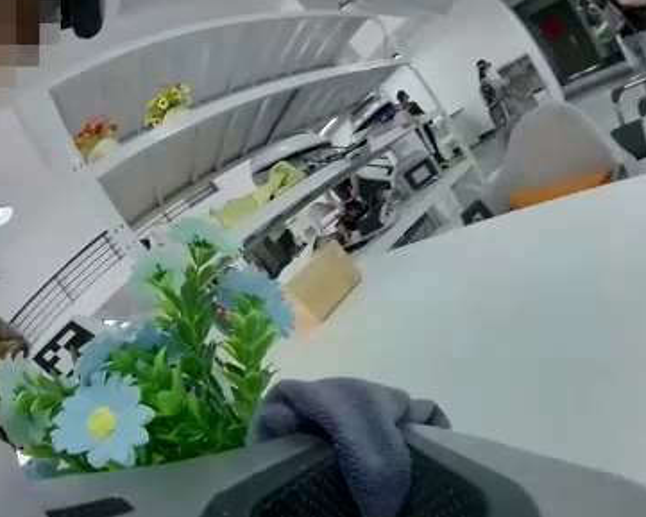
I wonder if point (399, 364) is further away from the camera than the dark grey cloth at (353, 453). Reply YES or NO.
YES
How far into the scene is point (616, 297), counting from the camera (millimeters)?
106 millimeters
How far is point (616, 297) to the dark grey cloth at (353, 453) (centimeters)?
17.9 centimeters
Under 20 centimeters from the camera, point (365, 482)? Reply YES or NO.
YES
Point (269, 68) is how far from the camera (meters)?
1.654 meters
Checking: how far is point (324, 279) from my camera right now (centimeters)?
43.2 centimeters
